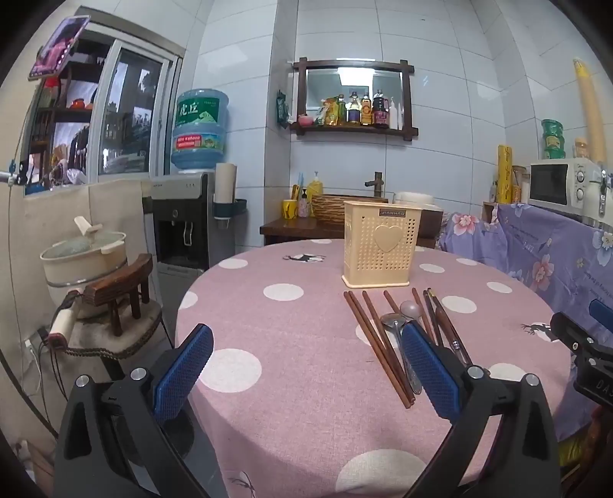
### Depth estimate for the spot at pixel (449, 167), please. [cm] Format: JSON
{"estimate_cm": 119.6}

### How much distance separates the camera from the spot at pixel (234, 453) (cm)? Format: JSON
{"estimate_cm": 12.4}

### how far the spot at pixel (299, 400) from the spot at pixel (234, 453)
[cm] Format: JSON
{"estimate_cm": 7.9}

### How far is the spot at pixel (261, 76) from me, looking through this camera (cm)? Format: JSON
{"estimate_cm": 91.3}

